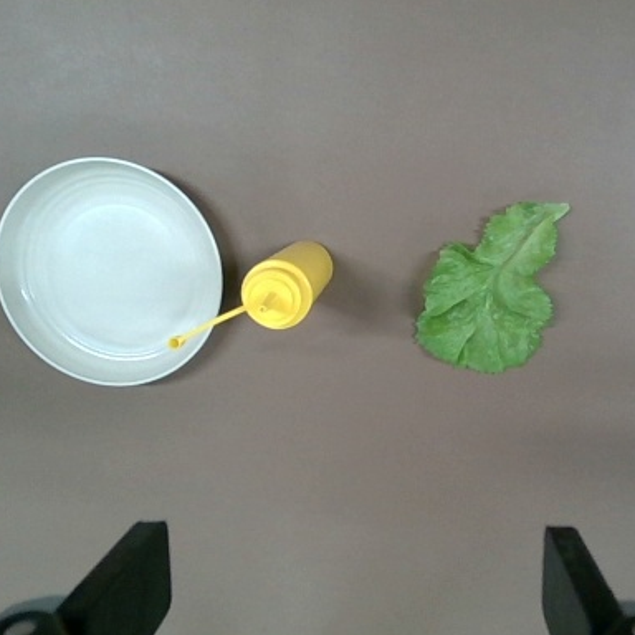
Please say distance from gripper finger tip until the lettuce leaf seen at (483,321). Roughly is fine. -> 41 centimeters in a straight line.
